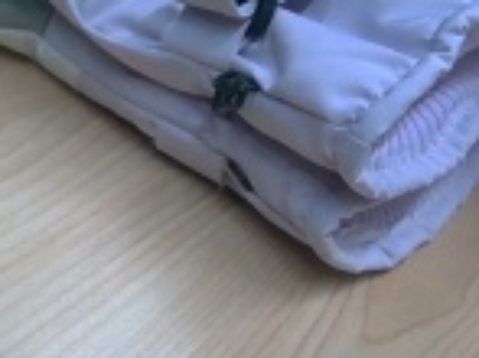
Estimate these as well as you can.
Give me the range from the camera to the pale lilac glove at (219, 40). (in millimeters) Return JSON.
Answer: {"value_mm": 199}
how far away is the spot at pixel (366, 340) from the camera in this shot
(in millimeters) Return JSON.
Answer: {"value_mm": 183}
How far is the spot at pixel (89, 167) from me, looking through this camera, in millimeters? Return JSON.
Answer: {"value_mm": 219}
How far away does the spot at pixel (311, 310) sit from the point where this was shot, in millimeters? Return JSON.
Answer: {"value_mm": 187}
